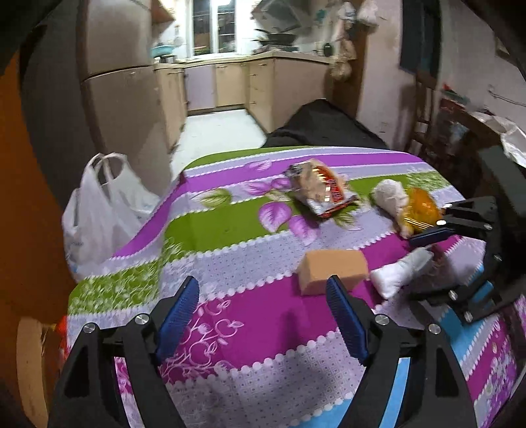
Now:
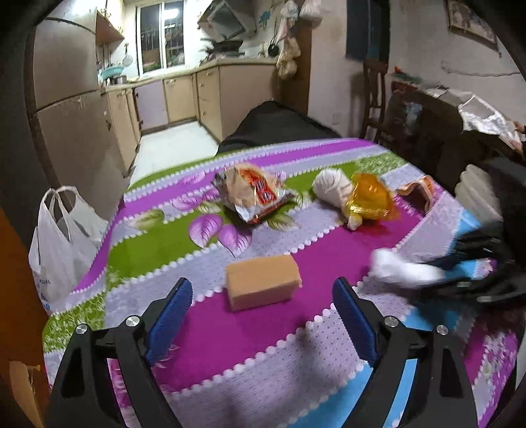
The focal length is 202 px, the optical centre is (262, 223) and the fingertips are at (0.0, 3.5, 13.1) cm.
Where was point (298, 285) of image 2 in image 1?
[365, 278]
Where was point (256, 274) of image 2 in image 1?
[334, 264]
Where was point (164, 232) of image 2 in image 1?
[232, 212]
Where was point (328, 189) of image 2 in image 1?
[388, 197]
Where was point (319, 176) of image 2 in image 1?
[381, 185]
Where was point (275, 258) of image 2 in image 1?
[349, 252]
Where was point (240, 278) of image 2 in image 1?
[316, 265]
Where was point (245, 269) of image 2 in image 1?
[321, 258]
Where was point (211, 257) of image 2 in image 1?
[281, 243]
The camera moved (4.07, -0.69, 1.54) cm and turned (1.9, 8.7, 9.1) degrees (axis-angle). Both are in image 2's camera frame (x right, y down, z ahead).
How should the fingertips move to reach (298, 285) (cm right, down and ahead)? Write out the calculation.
In image 1: (365, 278)
Lens distortion: too large to triangulate
Estimated depth: about 13.9 cm
Right of the camera: about 2.6 cm
Down from the camera: about 4.5 cm
Offset = (right, down, depth) - fingertips = (2.6, 4.5, 13.9) - (0.0, 3.5, 13.1) = (2.6, 1.0, 0.8) cm
Would the fingertips close on that exact spot? maybe
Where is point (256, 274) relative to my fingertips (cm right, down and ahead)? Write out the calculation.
In image 1: (334, 264)
Lens distortion: too large to triangulate
Estimated depth: about 14.0 cm
Right of the camera = (x - centre x) * depth / focal length = (256 - 262) * 14.0 / 202 = -0.4 cm
Down from the camera = (y - centre y) * depth / focal length = (274 - 223) * 14.0 / 202 = 3.5 cm
Offset = (right, down, depth) - fingertips = (-0.4, 3.5, 14.0) - (0.0, 3.5, 13.1) = (-0.4, 0.0, 0.9) cm
Would the fingertips close on that exact spot? maybe
